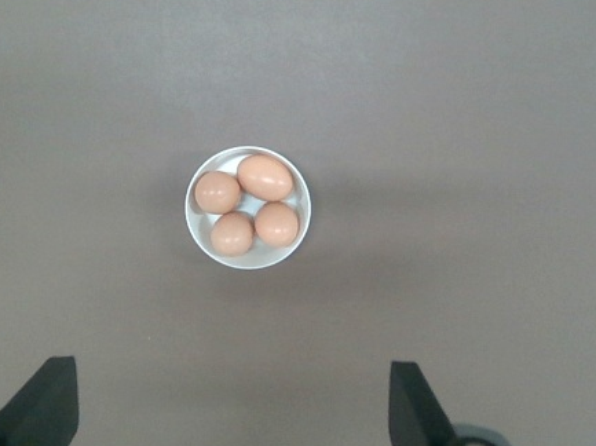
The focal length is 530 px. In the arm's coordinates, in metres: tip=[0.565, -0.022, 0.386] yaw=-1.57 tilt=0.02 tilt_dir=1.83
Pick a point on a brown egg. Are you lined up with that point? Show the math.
Brown egg: pixel (277, 225)
Spot straight below the gripper: (265, 198)
Gap right in the picture: about 0.011 m
Gap up in the picture: about -0.024 m
Picture right, in the arm's axes = (cos(yaw), sin(yaw)) = (cos(-1.57), sin(-1.57)) = (0.001, -1.000)
Picture up, in the arm's axes = (-sin(yaw), cos(yaw)) = (1.000, 0.001)
Move = gap right * picture right + gap up * picture up = 0.011 * (0.001, -1.000) + (-0.024) * (1.000, 0.001) = (-0.024, -0.011) m
New position = tip + move = (0.565, -0.022) + (-0.024, -0.011) = (0.541, -0.033) m
Length of the move = sqrt((-0.024)^2 + (-0.011)^2) = 0.026 m
Lined up (within 0.02 m)? 0.026 >= 0.02, so no
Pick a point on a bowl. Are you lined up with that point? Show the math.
Bowl: pixel (262, 256)
Spot straight below the gripper: (265, 198)
Gap right in the picture: about -0.004 m
Gap up in the picture: about -0.057 m
Picture right, in the arm's axes = (cos(yaw), sin(yaw)) = (cos(-1.57), sin(-1.57)) = (0.001, -1.000)
Picture up, in the arm's axes = (-sin(yaw), cos(yaw)) = (1.000, 0.001)
Move = gap right * picture right + gap up * picture up = -0.004 * (0.001, -1.000) + (-0.057) * (1.000, 0.001) = (-0.057, 0.004) m
New position = tip + move = (0.565, -0.022) + (-0.057, 0.004) = (0.508, -0.018) m
Length of the move = sqrt((-0.057)^2 + 0.004^2) = 0.057 m
Lined up (within 0.02 m)? 0.057 >= 0.02, so no
